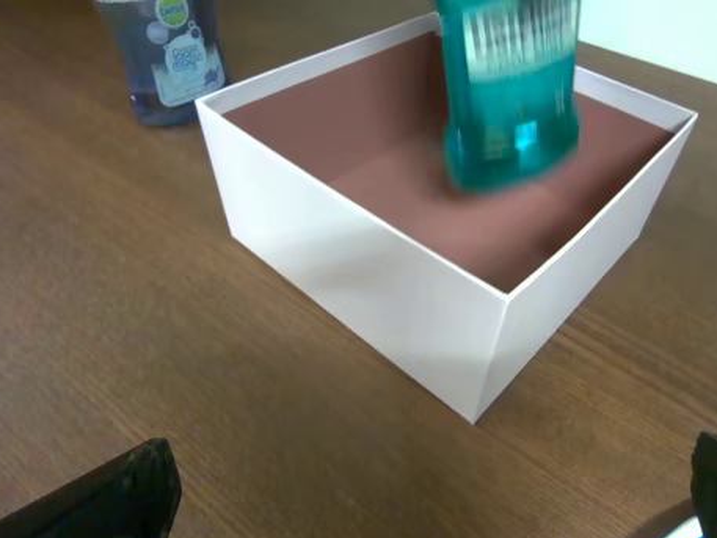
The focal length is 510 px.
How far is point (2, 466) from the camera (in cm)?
21.7
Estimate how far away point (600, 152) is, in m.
0.33
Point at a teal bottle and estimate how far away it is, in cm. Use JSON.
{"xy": [509, 38], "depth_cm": 23.4}
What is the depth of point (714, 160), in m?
0.43
